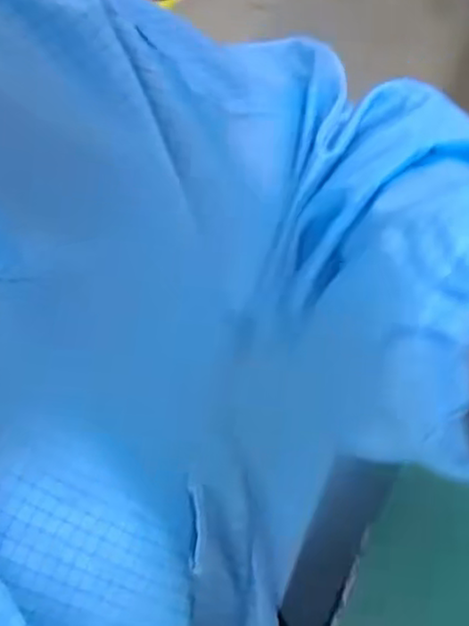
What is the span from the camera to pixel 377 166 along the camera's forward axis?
278 millimetres

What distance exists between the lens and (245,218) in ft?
0.924

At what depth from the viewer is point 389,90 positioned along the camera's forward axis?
0.318m

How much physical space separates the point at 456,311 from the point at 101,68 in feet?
0.442

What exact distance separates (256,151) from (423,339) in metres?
0.116

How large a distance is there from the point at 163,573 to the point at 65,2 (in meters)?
0.203

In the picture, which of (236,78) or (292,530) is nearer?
(236,78)

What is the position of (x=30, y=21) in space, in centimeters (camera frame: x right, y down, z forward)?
(-6.3, -9.0, 21.2)

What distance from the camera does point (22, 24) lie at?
0.695 ft

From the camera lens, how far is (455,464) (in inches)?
9.24

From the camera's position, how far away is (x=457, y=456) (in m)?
0.232

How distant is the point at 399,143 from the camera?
0.286 m

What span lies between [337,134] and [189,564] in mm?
187

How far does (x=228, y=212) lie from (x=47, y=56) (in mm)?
90

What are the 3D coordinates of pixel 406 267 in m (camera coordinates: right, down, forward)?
(0.054, -0.015, 0.218)

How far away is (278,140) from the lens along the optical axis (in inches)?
11.64

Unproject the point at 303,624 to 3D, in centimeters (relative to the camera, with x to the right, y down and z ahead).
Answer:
(4.4, 18.1, 45.2)

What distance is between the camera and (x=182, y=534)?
0.288 meters

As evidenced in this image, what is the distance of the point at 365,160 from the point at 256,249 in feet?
0.194
